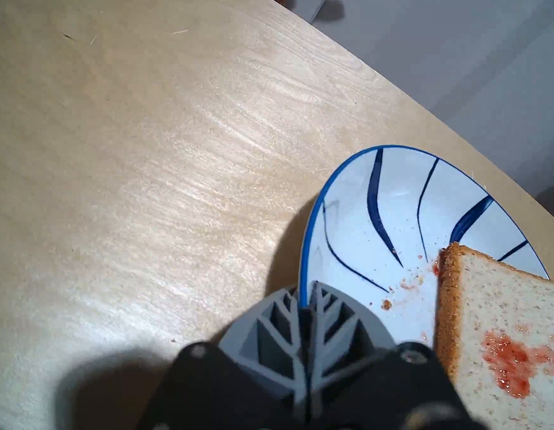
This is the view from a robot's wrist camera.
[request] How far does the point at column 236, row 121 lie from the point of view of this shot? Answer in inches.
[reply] 7.0 inches
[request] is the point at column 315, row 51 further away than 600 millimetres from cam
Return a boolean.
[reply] false
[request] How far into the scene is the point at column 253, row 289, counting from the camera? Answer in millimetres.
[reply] 134 millimetres
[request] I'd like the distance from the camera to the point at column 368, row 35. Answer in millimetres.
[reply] 1366 millimetres
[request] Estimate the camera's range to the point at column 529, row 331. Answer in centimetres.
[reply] 13.8 centimetres
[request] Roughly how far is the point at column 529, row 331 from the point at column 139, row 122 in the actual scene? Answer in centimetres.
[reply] 22.8 centimetres
